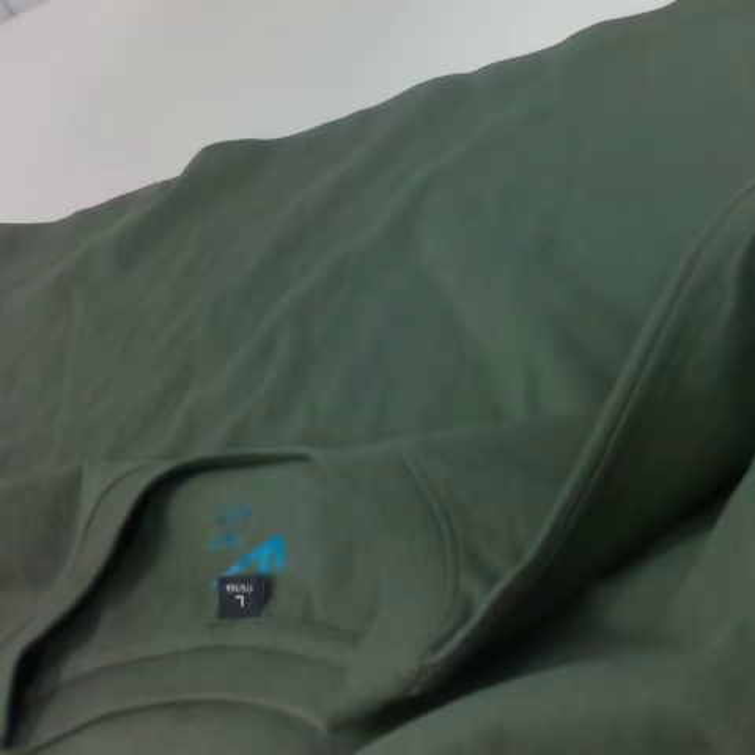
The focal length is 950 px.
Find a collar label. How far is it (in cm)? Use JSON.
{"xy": [239, 596], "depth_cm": 32.1}
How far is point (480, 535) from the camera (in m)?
0.296
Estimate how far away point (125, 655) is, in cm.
32.6
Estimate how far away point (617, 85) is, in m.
0.448
